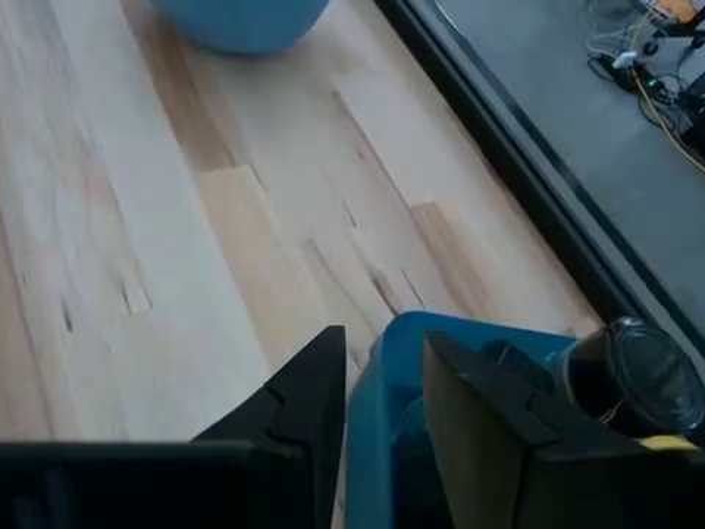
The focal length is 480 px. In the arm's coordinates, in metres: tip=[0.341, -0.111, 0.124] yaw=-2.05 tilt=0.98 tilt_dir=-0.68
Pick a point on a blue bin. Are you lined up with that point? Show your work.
Blue bin: at (367, 454)
Going straight down, the gripper lands at: (276, 469)
Error right in the image ≈ 0.029 m
Error up in the image ≈ -0.001 m
Image right, in the arm's axes = (cos(yaw), sin(yaw)) = (cos(-2.05), sin(-2.05)) = (-0.461, -0.887)
Image up, in the arm's axes = (-sin(yaw), cos(yaw)) = (0.887, -0.461)
Move = error right × image right + error up × image up = 0.029 × (-0.461, -0.887) + (-0.001) × (0.887, -0.461) = (-0.014, -0.025) m
Goal = tip + move = (0.341, -0.111) + (-0.014, -0.025) = (0.327, -0.136) m
Length of the move = √((-0.014)² + (-0.025)²) = 0.029 m
Lined up (within 0.02 m)? 0.029 ≥ 0.02, so no
